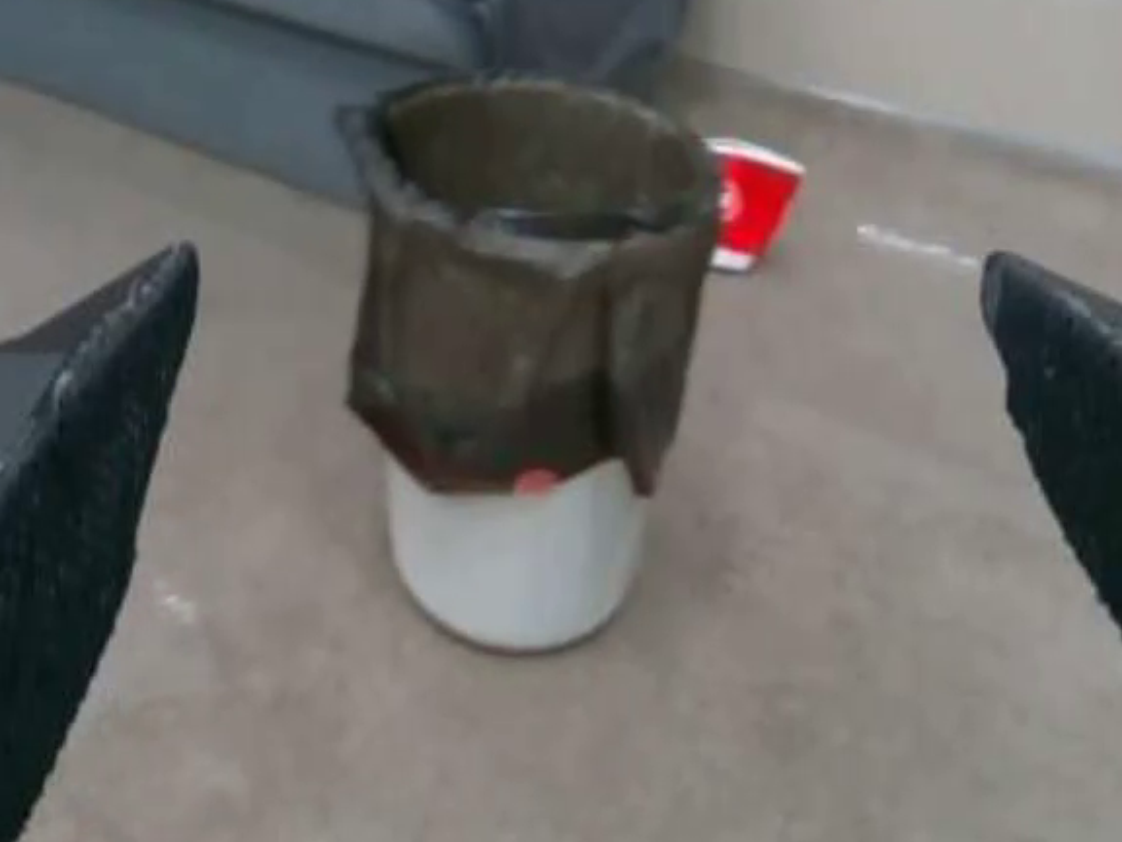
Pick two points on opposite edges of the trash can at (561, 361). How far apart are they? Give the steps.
Actual span ~ 22.2 cm
Edges: (350, 368), (689, 358)
Span in the image = sqrt((689 - 350)**2 + (368 - 358)**2) = 339 px
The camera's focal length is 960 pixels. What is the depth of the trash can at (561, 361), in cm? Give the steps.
Depth = focal length * actual span / span in the image = 960 * 22.2 / 339 = 62.9 cm
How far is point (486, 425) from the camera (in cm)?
58.1
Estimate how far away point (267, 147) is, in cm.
122.3
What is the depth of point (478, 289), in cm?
54.3
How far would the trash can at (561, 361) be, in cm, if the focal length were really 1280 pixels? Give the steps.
Depth = focal length * actual span / span in the image = 1280 * 22.2 / 339 = 83.8 cm
